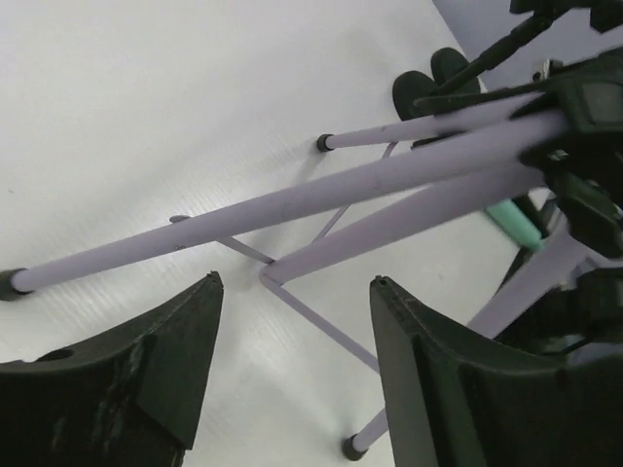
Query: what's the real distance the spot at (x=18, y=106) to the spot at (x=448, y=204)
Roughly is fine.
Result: 309 mm
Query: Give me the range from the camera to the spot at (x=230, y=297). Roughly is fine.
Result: 327 mm
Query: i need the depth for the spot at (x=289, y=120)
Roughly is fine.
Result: 415 mm
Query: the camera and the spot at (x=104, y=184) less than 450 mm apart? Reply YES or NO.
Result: YES
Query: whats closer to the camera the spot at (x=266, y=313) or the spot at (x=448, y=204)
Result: the spot at (x=448, y=204)
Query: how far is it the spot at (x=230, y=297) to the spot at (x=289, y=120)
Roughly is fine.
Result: 205 mm
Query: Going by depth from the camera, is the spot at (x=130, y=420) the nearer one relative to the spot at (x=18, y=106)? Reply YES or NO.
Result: YES
